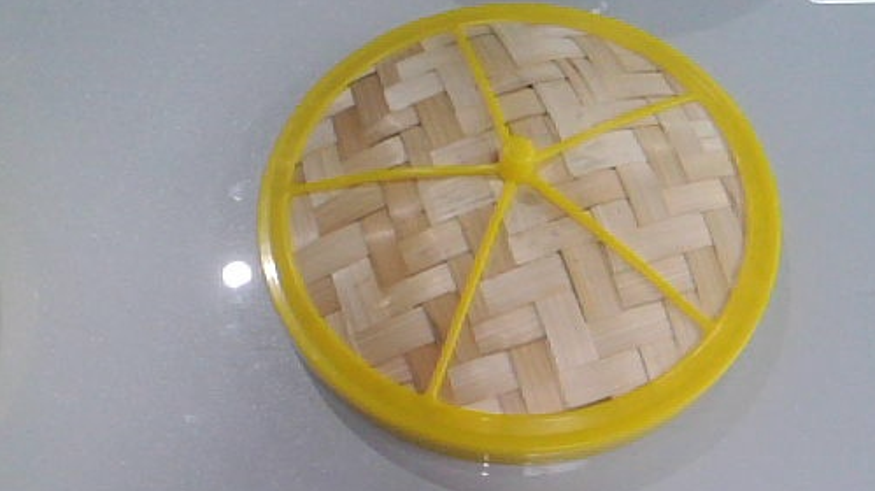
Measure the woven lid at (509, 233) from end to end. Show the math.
True span ~ 21.5 cm
Opposite edges: (260, 233), (777, 233)
Span in pixels = 777 - 260 = 517 px
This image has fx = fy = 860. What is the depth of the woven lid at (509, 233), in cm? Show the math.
Distance from the camera = focal length * true span / span in pixels = 860 * 21.5 / 517 = 35.8 cm
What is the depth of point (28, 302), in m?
0.37
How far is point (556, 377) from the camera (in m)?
0.33
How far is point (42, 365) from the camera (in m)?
0.36
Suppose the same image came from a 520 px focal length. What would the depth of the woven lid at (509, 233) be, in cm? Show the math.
Distance from the camera = focal length * true span / span in pixels = 520 * 21.5 / 517 = 21.6 cm
